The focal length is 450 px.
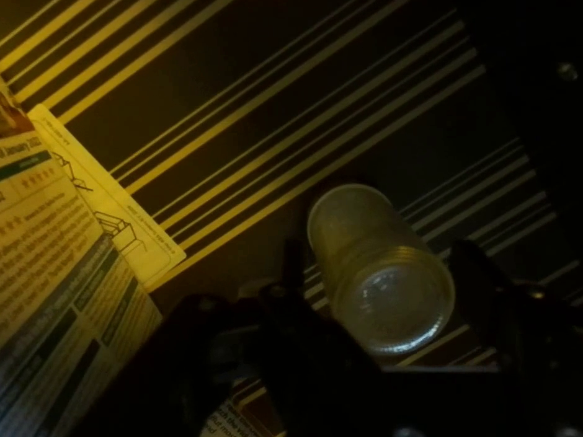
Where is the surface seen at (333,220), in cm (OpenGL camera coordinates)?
(1.9, -0.1, -20.6)

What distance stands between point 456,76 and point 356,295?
124 mm

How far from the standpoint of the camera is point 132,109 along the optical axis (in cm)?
21.4

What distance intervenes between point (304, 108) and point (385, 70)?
0.137 feet

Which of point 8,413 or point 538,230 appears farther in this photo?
point 538,230

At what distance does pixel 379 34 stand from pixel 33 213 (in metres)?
0.17

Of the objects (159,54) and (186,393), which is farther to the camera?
(159,54)

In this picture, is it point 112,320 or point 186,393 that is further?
point 112,320

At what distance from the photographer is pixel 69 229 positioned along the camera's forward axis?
0.643 ft

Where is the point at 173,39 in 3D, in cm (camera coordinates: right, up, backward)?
(-5.3, 8.1, -20.5)

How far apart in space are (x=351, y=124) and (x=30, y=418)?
0.17 m

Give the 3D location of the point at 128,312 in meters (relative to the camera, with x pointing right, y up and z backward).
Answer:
(-0.076, -0.044, -0.213)

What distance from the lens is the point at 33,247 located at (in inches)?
6.55

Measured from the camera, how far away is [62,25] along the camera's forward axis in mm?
200

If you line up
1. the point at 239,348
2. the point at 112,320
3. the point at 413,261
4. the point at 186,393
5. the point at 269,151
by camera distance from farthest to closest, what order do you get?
the point at 269,151
the point at 112,320
the point at 413,261
the point at 239,348
the point at 186,393

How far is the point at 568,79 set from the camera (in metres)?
0.17

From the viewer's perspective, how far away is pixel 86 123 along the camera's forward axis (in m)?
0.21

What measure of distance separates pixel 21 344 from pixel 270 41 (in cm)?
15.6

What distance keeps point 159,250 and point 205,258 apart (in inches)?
0.94

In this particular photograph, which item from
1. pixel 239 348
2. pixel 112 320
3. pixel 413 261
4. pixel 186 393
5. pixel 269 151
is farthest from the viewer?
pixel 269 151

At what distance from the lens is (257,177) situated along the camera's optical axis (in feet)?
0.75

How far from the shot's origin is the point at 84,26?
0.20m

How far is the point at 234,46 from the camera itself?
0.683ft
